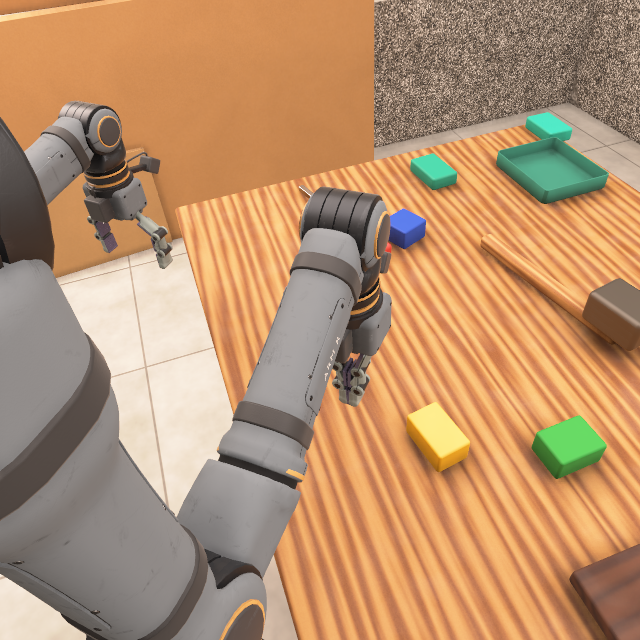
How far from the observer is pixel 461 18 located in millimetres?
2647

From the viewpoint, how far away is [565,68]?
3.027 meters

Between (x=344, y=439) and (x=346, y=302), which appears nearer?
(x=346, y=302)

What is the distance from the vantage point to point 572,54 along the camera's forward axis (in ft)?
9.787

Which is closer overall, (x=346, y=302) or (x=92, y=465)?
(x=92, y=465)

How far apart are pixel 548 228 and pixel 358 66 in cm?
148.6

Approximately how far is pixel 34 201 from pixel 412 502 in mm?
607

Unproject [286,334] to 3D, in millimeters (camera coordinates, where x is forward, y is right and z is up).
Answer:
(424, -26, -11)

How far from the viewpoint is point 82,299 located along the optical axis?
2.231 metres

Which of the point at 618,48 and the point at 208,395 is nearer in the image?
the point at 208,395

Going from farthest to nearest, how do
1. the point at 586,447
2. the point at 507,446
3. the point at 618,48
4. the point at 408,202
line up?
the point at 618,48
the point at 408,202
the point at 507,446
the point at 586,447

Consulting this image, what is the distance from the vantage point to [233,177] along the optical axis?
2.378m

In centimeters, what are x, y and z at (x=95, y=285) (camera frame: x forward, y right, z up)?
(228.9, -92.7, 14.3)

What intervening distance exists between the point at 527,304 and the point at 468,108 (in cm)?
240.3

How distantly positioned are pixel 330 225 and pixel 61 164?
44.6cm

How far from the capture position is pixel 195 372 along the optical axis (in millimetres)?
1915

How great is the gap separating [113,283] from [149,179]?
45.1 cm

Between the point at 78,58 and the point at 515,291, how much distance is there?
1723 mm

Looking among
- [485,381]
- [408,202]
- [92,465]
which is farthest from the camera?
[408,202]

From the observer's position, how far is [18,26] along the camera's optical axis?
1780mm

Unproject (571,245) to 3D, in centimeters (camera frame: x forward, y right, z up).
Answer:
(101.2, 46.0, 13.6)

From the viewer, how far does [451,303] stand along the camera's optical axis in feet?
3.036

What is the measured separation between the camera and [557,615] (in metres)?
0.582
